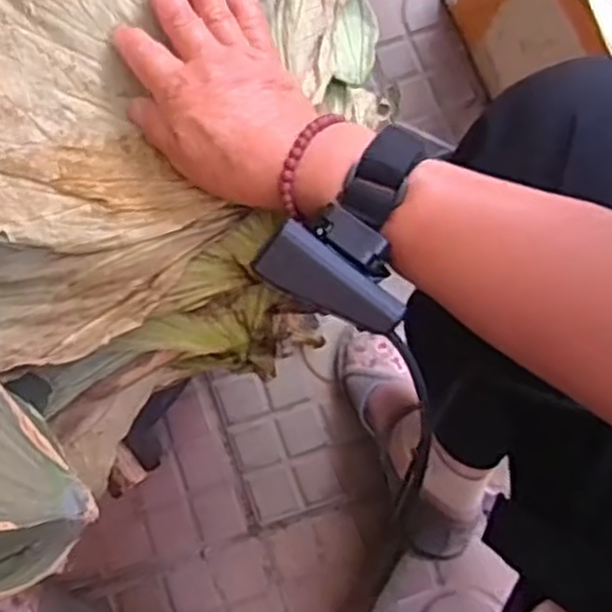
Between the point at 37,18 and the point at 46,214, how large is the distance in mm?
129

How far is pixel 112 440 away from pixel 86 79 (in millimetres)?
224

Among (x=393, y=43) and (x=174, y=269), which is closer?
(x=174, y=269)

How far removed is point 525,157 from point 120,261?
0.243m

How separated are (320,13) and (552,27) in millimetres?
360

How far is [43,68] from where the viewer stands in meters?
0.426

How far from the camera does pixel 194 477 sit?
79.3 cm

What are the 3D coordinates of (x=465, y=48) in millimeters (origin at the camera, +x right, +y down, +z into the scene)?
(184, -310, 924)

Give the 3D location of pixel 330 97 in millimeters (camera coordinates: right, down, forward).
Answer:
(14, -141, 508)

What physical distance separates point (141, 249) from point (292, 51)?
0.169 metres

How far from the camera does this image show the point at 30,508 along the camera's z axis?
274 mm

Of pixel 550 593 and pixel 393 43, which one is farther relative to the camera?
pixel 393 43

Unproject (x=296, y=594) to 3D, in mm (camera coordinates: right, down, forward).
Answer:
(-17, 288, 799)

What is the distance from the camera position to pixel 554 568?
0.428 m

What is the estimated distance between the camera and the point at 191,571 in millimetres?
778

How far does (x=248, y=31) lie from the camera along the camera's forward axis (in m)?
0.425

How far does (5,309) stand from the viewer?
0.403m

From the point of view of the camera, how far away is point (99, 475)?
0.464 m

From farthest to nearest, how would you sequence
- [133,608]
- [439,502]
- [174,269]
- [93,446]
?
[133,608]
[439,502]
[93,446]
[174,269]

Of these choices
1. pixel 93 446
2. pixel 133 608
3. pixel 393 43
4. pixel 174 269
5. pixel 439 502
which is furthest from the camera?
pixel 393 43

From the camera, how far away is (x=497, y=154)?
477mm

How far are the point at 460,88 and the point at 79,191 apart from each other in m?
0.630

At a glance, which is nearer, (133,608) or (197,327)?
(197,327)
